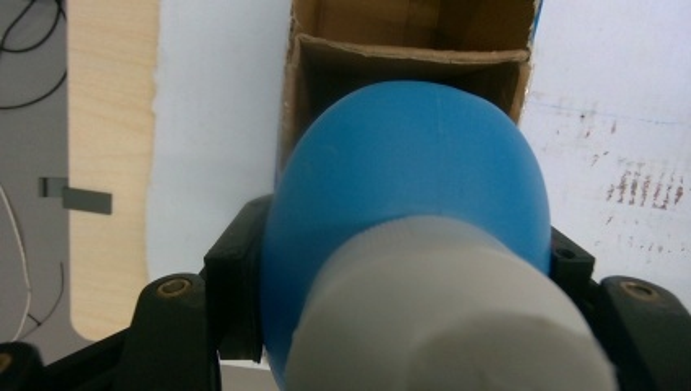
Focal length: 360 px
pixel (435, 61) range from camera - 5.8 inches
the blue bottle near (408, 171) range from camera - 3.4 inches
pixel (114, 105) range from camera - 12.5 inches
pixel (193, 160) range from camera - 12.5 inches
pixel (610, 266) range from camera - 13.6 inches
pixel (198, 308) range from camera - 2.9 inches
